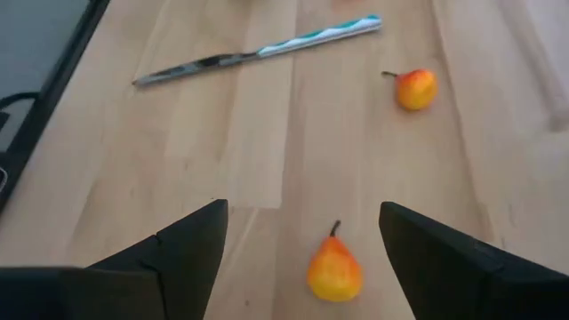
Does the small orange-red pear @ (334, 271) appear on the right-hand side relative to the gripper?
yes

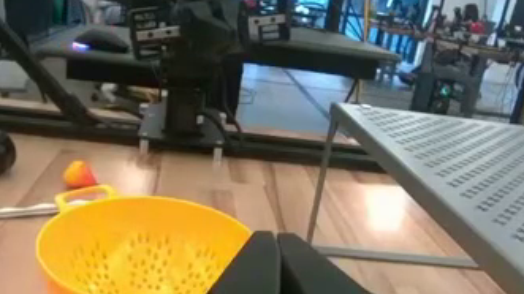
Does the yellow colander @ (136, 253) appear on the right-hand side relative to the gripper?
no

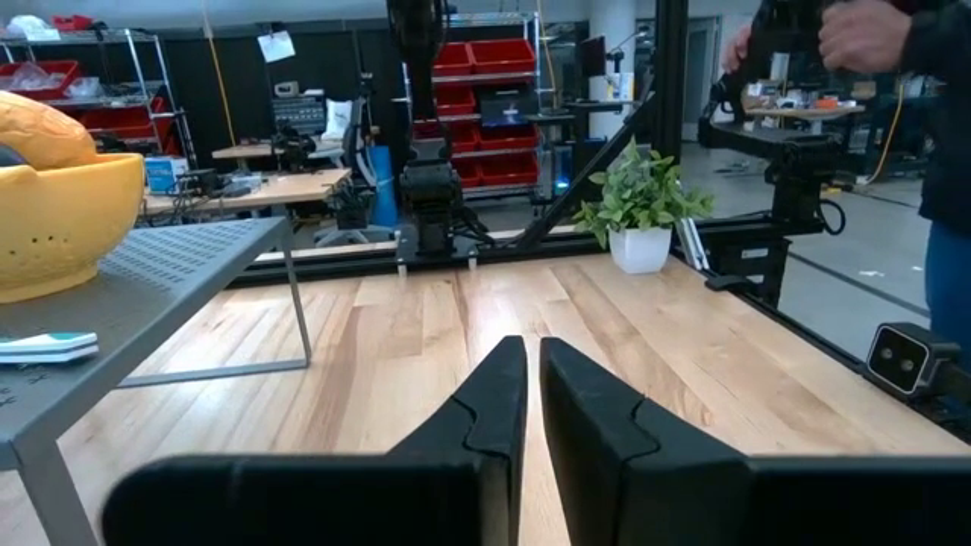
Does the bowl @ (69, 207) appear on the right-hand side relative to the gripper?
no

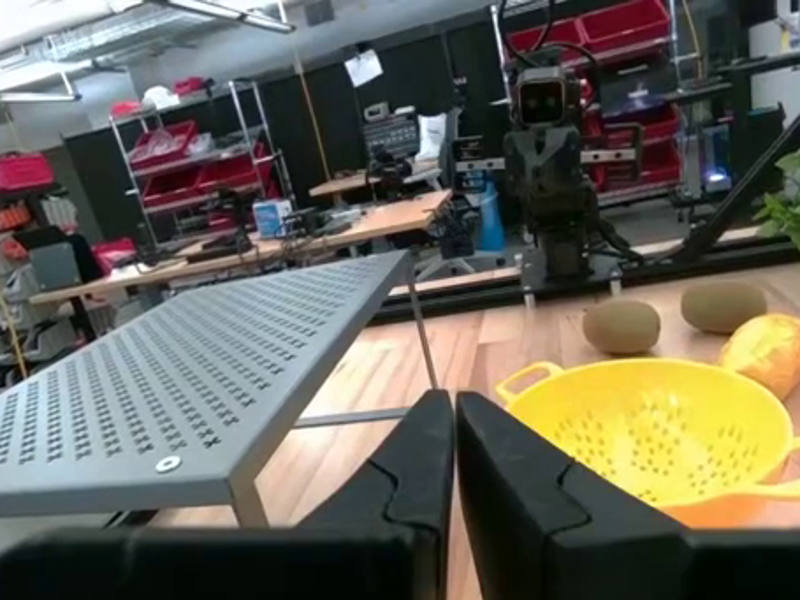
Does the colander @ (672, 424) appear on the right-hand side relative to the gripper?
yes

